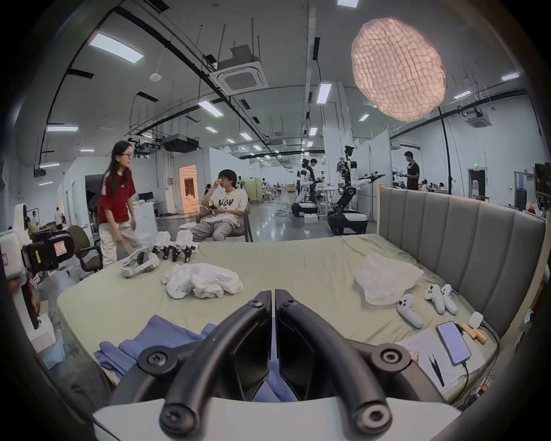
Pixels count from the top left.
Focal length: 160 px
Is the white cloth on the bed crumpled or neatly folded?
Crumpled
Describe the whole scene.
A black gripper reaches over a pale green bed with a grey padded headboard, where a blue cloth, a white cloth, a phone and some controllers are lying. Behind the bed, a person in a red top stands near a seated person in a white T-shirt. The large, brightly lit room around them has more people and equipment in the background.
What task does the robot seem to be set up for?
It seems to be set up for handling or folding the cloth items lying on the bed.
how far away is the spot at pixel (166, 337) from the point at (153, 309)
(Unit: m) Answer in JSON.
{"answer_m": 0.18}
